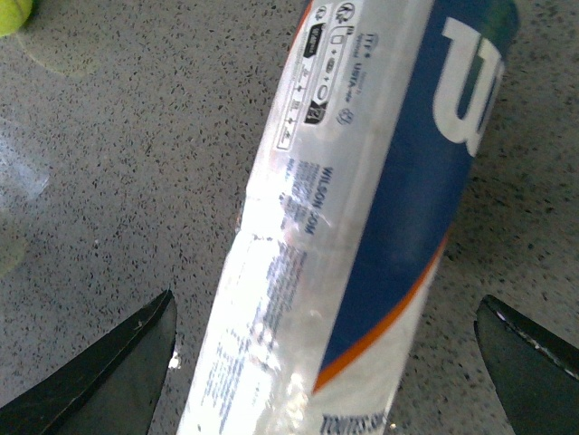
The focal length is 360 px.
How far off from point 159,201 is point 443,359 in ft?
0.56

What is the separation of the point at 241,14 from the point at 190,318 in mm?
172

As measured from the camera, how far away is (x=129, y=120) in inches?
9.11

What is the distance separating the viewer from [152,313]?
0.288 feet

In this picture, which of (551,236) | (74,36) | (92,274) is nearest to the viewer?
(551,236)

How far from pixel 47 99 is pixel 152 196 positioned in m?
0.14

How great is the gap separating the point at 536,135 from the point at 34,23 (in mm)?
352

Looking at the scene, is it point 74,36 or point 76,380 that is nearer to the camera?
point 76,380

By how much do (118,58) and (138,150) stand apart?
70mm

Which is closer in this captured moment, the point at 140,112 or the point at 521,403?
the point at 521,403

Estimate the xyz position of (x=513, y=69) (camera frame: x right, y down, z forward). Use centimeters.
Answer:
(9.2, -6.3, 14.7)

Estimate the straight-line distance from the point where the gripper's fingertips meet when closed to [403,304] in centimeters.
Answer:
2.4

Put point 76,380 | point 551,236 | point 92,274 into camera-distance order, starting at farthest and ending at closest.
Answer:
point 92,274, point 551,236, point 76,380

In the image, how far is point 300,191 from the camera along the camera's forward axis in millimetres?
101

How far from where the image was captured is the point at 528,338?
0.261ft

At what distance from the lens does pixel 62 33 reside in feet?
0.88

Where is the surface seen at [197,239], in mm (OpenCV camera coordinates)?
(-52, 10, 203)

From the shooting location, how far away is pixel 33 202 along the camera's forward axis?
0.27 meters

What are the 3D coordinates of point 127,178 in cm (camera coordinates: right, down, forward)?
(-10.4, -2.7, 22.8)

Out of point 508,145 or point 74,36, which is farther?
point 74,36

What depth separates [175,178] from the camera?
0.21m

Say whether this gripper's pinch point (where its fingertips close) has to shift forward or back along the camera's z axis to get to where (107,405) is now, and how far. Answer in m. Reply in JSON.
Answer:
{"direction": "back", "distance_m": 0.030}

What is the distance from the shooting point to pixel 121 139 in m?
0.23

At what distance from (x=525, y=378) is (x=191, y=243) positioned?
167 millimetres

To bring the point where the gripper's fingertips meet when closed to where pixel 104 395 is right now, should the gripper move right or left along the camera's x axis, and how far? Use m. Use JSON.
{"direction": "left", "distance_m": 0.044}

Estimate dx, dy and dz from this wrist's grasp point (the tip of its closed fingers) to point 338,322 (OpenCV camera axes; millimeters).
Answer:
(6, 5, -1)

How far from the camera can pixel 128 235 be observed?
22.5 cm
